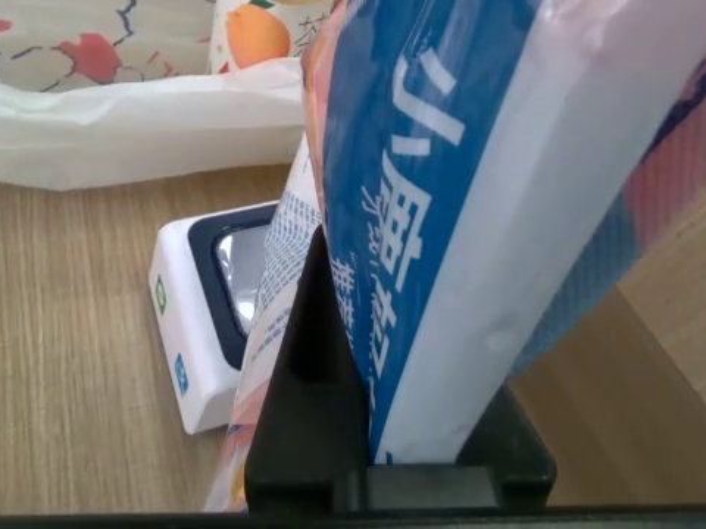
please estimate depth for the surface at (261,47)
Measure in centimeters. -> 28.0 centimeters
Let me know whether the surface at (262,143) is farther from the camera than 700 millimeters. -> no
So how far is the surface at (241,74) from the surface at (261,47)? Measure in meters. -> 0.021 meters
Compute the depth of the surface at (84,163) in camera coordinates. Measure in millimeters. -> 262 millimeters
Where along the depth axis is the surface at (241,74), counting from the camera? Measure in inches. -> 10.8 inches
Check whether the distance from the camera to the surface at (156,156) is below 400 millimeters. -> yes
